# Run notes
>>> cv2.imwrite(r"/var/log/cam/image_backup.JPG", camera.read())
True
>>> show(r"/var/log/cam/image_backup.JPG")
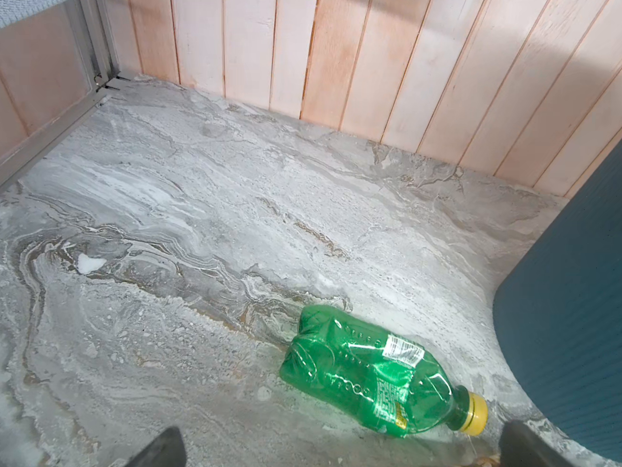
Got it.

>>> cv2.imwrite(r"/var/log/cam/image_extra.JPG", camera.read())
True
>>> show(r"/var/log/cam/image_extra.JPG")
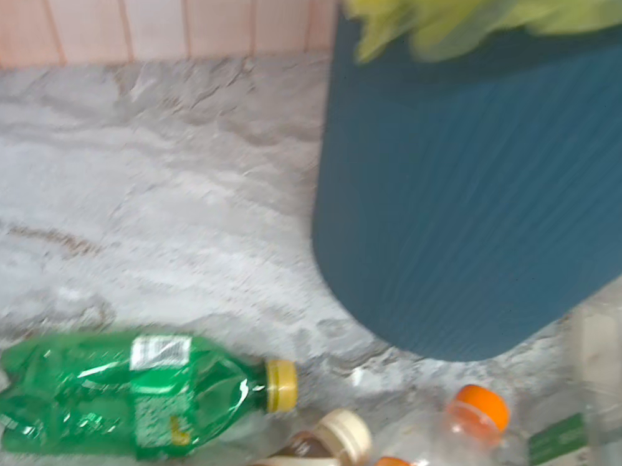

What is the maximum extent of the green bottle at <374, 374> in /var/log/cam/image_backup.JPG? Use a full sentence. The physical length of the green bottle at <374, 374> in /var/log/cam/image_backup.JPG comes to roughly 0.157 m.
